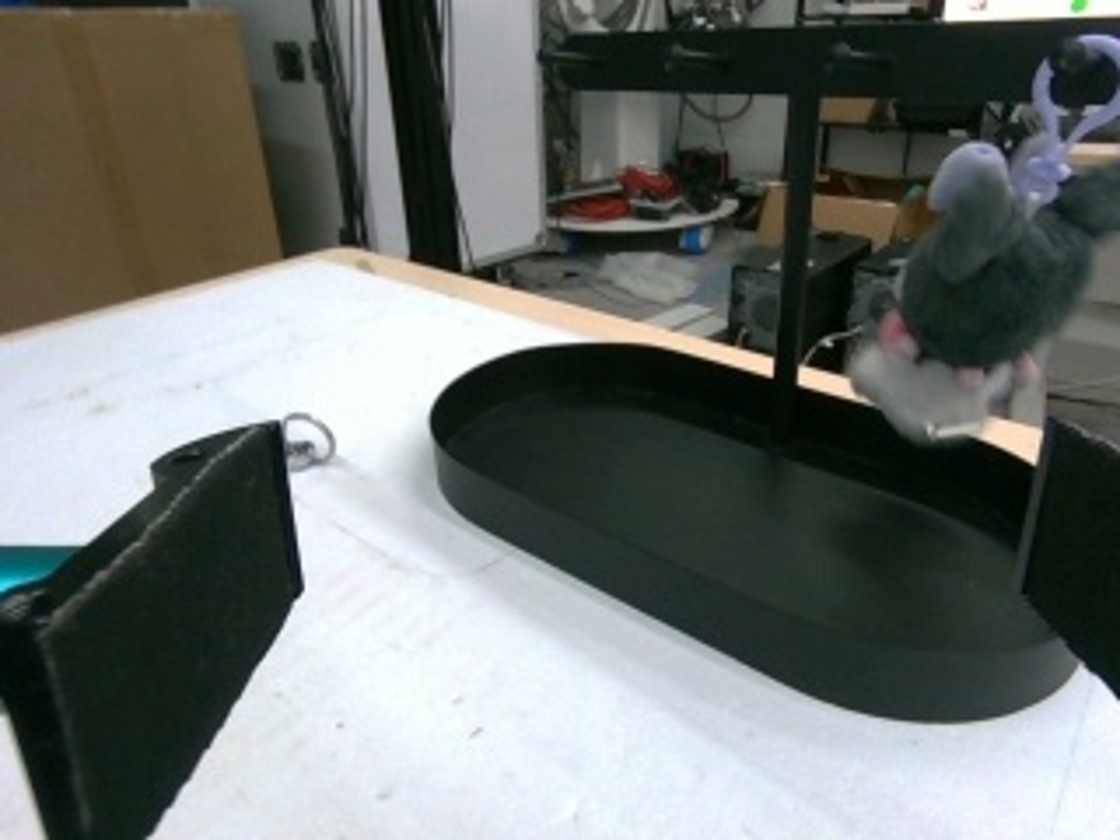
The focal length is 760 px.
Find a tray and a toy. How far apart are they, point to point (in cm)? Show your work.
Tray: at (817, 547), depth: about 31.6 cm
Toy: at (999, 267), depth: about 27.0 cm
Difference in the image plane: about 11.9 cm
Depth difference = 31.6 - 27.0 = 4.6 cm
Distance = sqrt(difference in the image plane^2 + depth difference^2) = sqrt(11.9^2 + 4.6^2) = 12.8 cm
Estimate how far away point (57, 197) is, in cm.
174.2
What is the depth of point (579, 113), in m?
3.276
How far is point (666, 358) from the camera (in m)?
0.427
